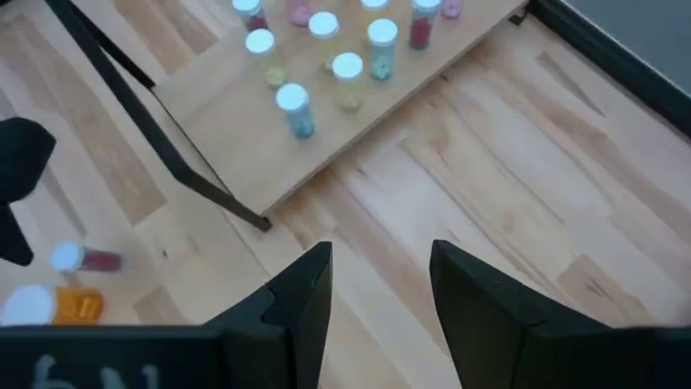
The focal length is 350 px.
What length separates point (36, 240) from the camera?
39.1 centimetres

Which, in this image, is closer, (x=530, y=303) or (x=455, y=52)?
(x=530, y=303)

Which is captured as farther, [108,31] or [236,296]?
[108,31]

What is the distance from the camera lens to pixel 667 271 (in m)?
0.350

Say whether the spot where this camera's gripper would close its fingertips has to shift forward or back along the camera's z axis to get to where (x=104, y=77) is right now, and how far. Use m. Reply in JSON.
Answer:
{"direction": "forward", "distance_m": 0.121}

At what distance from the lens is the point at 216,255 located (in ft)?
1.233

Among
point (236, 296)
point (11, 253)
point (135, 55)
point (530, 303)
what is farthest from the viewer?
point (135, 55)

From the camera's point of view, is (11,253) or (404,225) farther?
(404,225)

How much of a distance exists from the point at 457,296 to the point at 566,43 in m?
0.472

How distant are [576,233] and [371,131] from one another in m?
0.245

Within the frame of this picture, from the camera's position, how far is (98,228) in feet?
1.284

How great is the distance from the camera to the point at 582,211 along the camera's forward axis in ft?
1.218

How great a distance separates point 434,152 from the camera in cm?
39.8

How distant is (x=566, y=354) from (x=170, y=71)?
1.675 ft

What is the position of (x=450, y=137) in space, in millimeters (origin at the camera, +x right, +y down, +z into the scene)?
(114, -65, 402)

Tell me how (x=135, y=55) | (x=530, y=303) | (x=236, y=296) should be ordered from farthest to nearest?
(x=135, y=55) → (x=236, y=296) → (x=530, y=303)

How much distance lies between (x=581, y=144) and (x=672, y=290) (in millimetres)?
170

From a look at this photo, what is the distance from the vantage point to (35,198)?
40.5 centimetres

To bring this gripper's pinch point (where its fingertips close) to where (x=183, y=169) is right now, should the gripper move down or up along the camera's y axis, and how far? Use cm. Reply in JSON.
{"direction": "up", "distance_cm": 3.4}

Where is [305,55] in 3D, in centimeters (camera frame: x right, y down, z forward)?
(-5.2, -15.5, 39.0)

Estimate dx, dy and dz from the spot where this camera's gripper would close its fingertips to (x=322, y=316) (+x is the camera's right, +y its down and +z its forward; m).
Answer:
(-0.018, 0.012, -0.022)

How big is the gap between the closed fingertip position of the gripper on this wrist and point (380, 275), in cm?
26.2

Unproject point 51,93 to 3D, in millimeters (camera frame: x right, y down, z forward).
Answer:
(-386, -130, 444)

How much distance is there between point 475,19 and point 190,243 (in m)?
0.403

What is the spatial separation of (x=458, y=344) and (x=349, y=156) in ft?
1.081

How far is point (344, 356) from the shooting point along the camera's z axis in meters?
0.342

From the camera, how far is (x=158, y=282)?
1.217 feet
